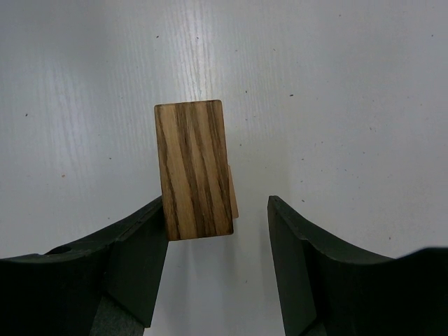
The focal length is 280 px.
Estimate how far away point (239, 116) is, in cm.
20.9
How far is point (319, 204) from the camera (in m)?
0.212
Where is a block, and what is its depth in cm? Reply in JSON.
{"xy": [193, 166], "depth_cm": 12.0}
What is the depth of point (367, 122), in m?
0.215
